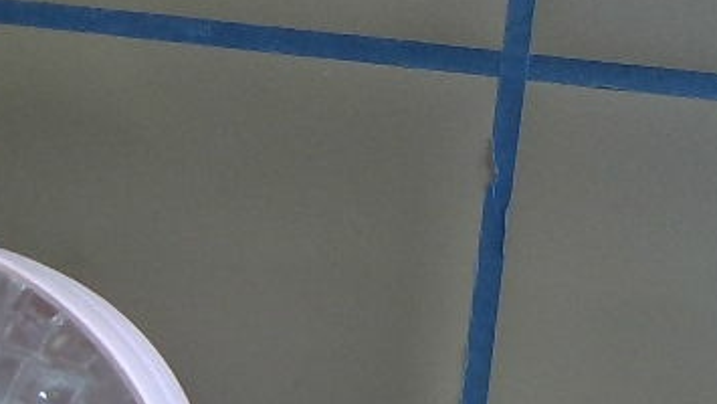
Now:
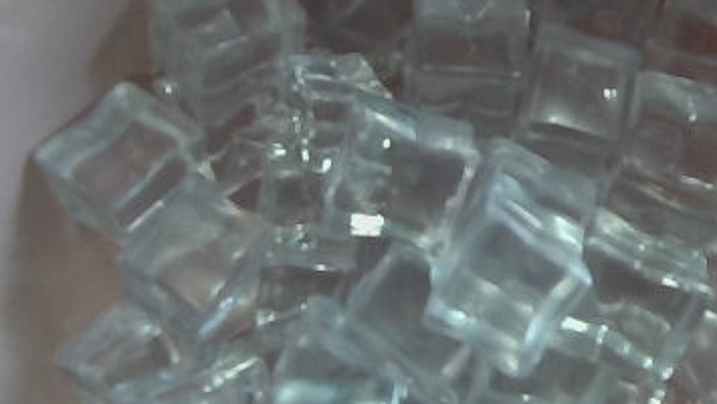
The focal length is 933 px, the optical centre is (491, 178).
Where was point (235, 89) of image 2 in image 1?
out of view
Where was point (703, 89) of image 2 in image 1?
[65, 377]
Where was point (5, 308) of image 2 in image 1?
out of view
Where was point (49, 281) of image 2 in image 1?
out of view
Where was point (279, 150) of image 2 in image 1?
out of view
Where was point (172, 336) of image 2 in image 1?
out of view
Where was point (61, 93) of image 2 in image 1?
out of view
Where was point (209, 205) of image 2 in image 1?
out of view
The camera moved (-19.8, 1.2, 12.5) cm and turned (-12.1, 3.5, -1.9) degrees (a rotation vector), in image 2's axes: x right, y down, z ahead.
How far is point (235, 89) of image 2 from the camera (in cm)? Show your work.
Same point in image 1: out of view, so can't triangulate
Depth ≈ 18.2 cm
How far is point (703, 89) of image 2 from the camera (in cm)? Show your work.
Same point in image 1: (65, 377)
Lens distortion: small
Corrected for the turn = (65, 377) rotated by (12.1, -3.5, 1.9) degrees = (1, 165)
Disparity in x = 1 - 703 = -702 px
Pixels from centre = 1 - 491 = -490 px
Depth = (focal length × move right - pixels from centre × move ahead) / disparity = (933 × (-19.8) - (-490) × 12.5) / (-702) = (-18473.4 - (-6125)) / (-702) = -12348.4 / (-702) = 17.6 cm
